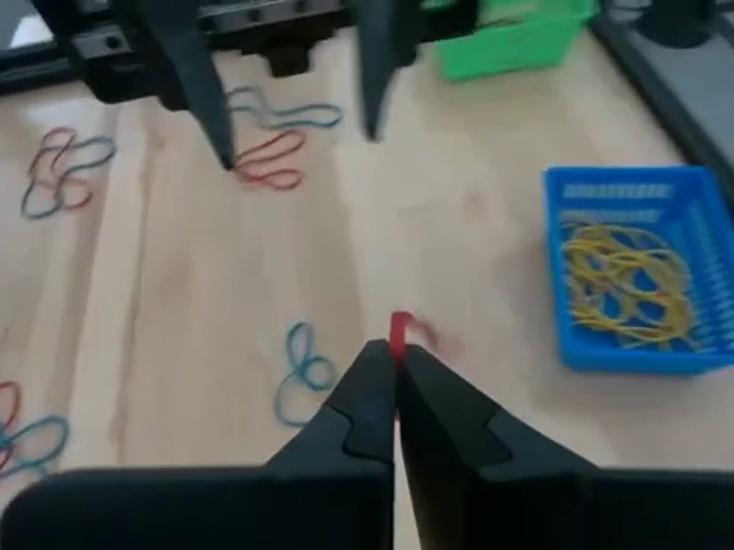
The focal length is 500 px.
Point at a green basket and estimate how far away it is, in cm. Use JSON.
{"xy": [529, 28], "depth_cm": 47.5}
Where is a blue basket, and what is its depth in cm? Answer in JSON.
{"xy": [659, 199], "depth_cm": 37.3}
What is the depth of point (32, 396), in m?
0.386
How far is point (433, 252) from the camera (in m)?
0.412
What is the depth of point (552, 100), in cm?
49.1
